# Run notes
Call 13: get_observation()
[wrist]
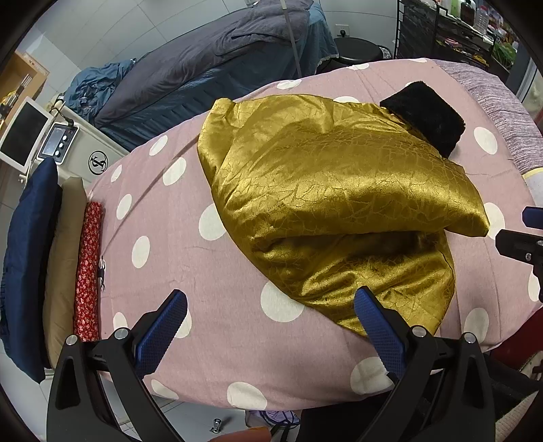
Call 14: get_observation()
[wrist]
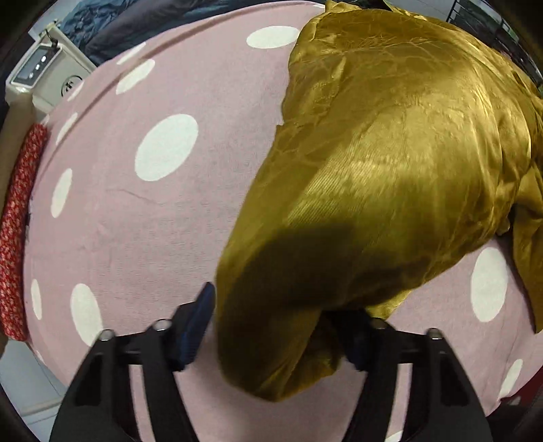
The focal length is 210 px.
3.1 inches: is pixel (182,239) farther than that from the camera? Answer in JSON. {"value": true}
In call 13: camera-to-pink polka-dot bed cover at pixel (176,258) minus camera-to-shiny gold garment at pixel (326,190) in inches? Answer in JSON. {"value_in": 8.0}
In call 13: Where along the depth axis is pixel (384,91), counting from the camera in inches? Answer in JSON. {"value_in": 13.7}
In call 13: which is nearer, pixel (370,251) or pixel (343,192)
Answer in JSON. {"value": "pixel (343,192)"}
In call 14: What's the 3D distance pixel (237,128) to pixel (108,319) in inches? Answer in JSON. {"value_in": 8.0}
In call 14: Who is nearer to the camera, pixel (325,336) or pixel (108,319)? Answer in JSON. {"value": "pixel (325,336)"}
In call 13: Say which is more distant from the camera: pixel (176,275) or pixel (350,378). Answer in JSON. {"value": "pixel (176,275)"}
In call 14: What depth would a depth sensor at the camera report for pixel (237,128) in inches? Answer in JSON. {"value_in": 5.9}
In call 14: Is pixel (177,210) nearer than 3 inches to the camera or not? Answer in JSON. {"value": false}
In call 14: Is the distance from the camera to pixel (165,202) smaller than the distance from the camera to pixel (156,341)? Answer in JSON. {"value": false}
